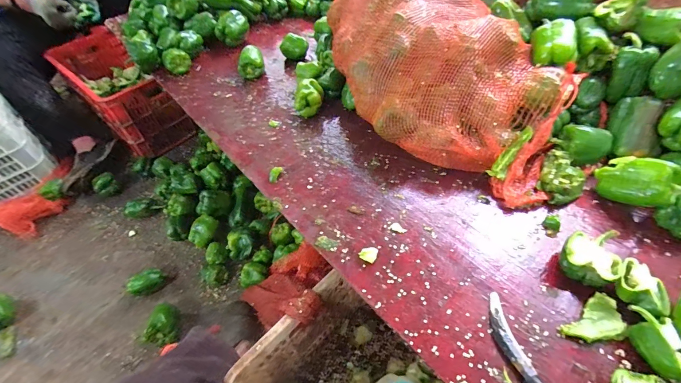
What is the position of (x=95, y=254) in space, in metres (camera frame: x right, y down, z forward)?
(-0.656, 0.169, 0.872)

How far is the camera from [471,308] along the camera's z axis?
0.47 metres

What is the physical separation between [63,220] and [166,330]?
0.48 m

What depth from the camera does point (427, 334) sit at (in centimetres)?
45.7

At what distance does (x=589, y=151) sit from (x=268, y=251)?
0.74 metres

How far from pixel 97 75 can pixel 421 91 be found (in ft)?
3.67

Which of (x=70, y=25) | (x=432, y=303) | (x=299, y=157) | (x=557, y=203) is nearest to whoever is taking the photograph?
(x=432, y=303)

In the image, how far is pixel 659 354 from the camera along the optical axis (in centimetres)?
40.1

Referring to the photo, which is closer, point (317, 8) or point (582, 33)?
point (582, 33)

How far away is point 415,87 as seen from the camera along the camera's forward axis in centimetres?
60.3

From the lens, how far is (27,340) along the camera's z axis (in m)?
0.74

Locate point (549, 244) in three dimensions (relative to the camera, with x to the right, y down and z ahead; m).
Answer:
(0.337, 0.085, 0.526)

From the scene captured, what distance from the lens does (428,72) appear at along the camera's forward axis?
1.968 feet

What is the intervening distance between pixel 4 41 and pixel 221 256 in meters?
0.74

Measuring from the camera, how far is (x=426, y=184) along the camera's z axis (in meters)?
0.63

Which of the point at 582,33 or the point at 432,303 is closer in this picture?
the point at 432,303

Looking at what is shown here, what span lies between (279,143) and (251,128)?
0.08 metres

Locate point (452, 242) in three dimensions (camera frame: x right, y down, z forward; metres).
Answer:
(0.186, 0.085, 0.543)

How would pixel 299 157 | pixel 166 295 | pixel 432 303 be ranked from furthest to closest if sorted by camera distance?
pixel 166 295, pixel 299 157, pixel 432 303

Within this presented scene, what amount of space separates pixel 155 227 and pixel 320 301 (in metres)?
0.62

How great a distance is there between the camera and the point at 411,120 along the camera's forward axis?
604mm

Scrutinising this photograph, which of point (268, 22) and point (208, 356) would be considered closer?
point (208, 356)

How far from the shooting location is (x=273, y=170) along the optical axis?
0.66 meters
